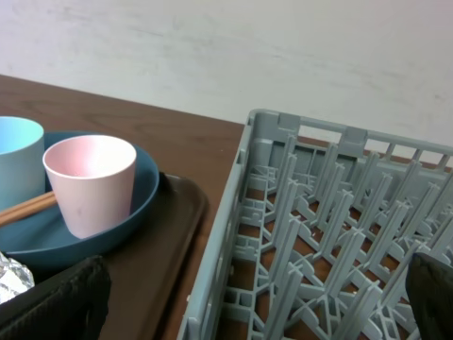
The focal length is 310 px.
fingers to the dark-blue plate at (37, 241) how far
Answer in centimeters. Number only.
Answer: 27.6
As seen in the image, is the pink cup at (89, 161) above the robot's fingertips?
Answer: yes
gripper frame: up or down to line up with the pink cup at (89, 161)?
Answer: down
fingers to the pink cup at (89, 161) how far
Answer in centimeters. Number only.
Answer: 26.6
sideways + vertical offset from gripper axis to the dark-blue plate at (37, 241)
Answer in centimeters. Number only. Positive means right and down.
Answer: [-20.0, 10.8]
